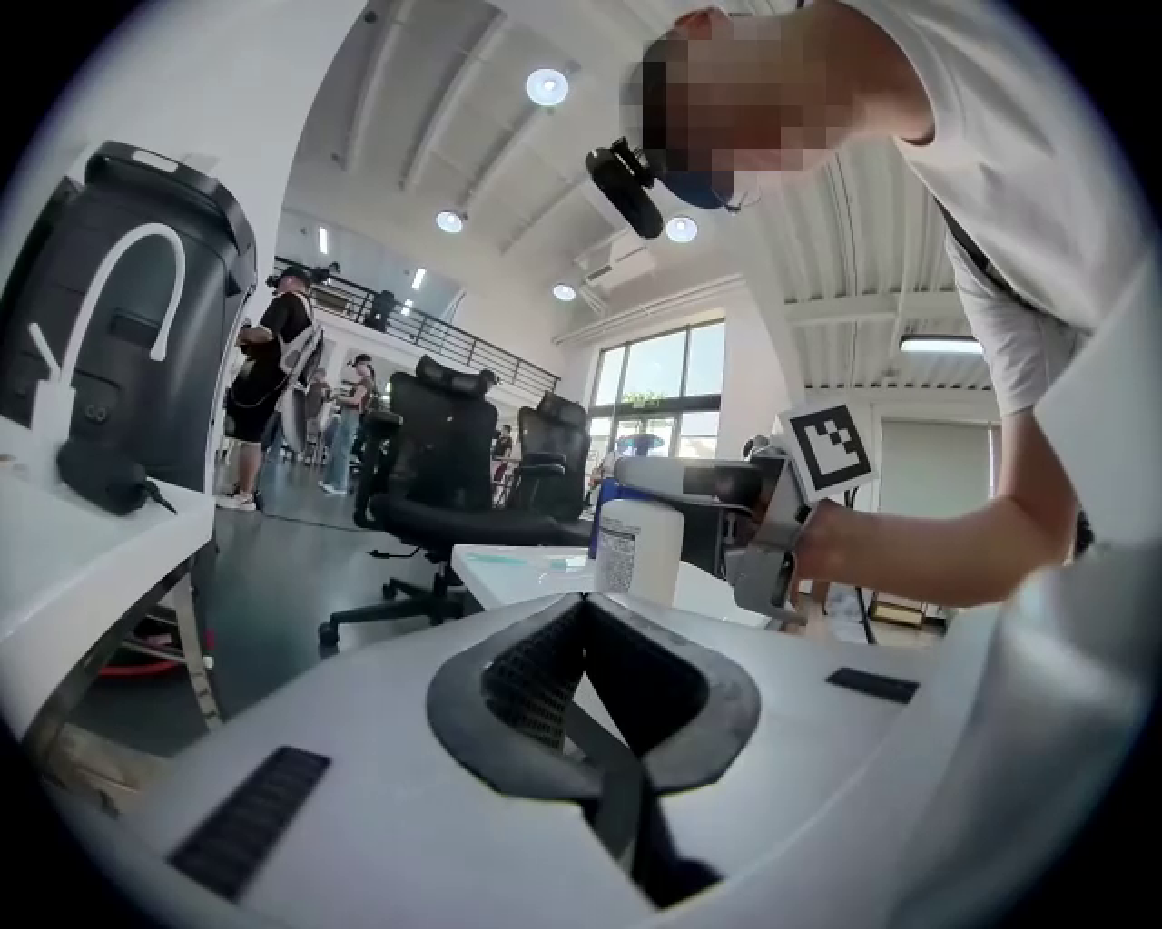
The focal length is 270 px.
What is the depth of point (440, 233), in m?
4.467
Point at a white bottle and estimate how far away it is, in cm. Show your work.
Position in the image: (640, 534)
Endpoints: (598, 545), (679, 555)
Size in the image = sqrt((679 - 598)^2 + (555 - 545)^2) = 82 px
True size ≈ 6.3 cm
Distance from the camera = focal length * true size / size in the image = 270 * 6.3 / 82 = 20.7 cm
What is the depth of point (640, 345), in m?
5.851
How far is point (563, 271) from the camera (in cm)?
586.8
